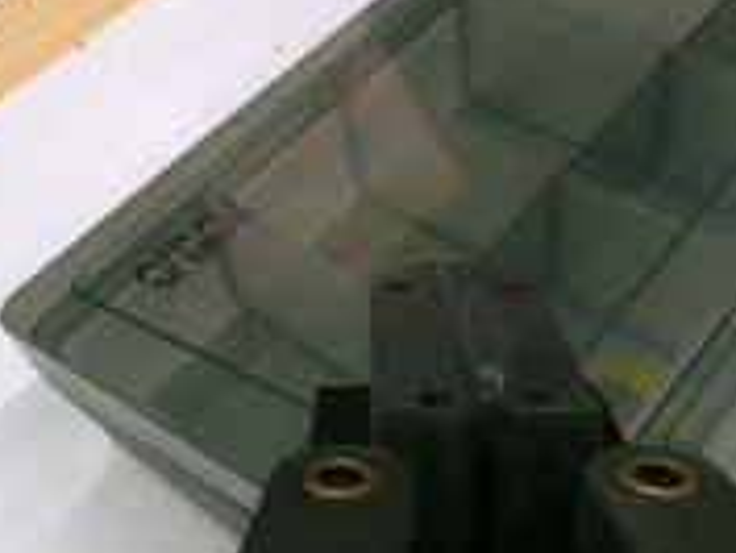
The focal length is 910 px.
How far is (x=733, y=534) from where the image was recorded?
66mm

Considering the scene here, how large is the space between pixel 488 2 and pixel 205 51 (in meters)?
0.109

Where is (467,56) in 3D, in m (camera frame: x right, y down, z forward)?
(0.028, -0.062, 0.261)

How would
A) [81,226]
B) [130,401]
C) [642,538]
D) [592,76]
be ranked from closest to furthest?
[642,538]
[130,401]
[592,76]
[81,226]

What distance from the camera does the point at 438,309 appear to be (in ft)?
0.352

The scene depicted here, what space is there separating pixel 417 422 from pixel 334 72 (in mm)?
154

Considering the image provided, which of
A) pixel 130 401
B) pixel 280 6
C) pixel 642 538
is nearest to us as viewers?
pixel 642 538

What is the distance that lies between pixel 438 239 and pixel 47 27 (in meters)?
0.219

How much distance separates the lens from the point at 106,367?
0.579ft

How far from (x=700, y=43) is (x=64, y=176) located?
186 mm

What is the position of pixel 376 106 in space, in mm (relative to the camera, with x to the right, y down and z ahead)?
(2, -42, 230)

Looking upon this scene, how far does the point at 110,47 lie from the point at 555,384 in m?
0.271

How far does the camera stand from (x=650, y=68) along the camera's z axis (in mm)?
220

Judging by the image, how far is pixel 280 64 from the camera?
0.302 m

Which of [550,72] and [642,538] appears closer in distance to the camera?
[642,538]

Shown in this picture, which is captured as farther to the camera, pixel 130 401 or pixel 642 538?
pixel 130 401

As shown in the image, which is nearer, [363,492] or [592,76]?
[363,492]

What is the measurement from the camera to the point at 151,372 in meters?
0.176

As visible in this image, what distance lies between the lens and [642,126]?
0.720 feet

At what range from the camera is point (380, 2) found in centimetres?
24.1

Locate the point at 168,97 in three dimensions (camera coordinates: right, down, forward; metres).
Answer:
(-0.065, -0.057, 0.299)

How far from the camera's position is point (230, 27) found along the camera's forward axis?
318 mm

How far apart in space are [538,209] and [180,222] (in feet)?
0.257
